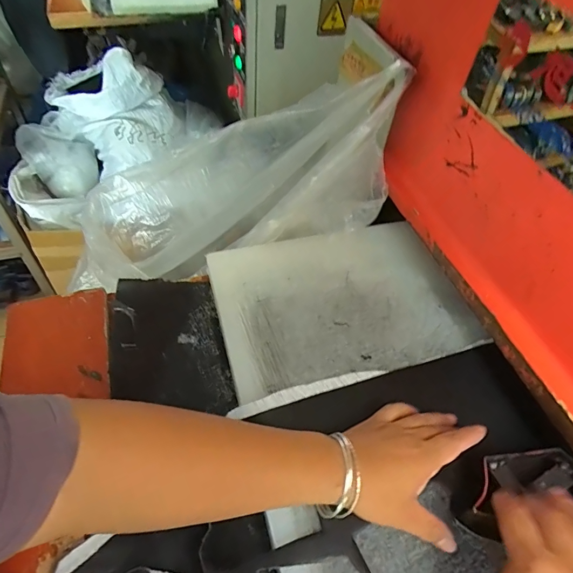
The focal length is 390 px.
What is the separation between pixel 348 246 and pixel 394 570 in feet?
1.193

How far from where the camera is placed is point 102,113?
1.111 metres

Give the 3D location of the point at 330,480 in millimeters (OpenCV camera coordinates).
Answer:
(35, 154, 312)

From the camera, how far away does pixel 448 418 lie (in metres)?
0.402

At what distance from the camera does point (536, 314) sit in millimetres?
391

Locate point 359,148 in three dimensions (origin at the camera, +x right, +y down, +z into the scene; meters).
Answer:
(0.095, -0.179, 0.507)

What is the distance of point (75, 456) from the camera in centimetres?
25.1

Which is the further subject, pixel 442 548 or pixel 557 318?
pixel 557 318

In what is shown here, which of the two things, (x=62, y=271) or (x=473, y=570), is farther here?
(x=62, y=271)

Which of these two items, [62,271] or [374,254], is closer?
[374,254]

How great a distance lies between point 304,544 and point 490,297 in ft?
1.023

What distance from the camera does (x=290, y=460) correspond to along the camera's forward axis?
31.1 centimetres

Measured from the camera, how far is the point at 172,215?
2.400ft

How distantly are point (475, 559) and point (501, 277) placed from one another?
0.880 ft

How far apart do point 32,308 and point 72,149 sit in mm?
885

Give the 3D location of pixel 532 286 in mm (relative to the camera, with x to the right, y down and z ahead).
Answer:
(246, 0, 393)

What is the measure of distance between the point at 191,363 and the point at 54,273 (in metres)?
0.915

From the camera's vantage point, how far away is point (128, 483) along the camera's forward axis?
0.272 m

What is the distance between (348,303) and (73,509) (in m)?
0.348

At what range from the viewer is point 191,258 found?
2.228 ft

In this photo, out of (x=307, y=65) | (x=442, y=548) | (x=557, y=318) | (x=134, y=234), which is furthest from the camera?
(x=307, y=65)

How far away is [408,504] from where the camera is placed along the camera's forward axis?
0.327 meters

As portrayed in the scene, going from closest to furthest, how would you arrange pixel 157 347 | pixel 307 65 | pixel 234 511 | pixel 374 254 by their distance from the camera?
1. pixel 234 511
2. pixel 157 347
3. pixel 374 254
4. pixel 307 65
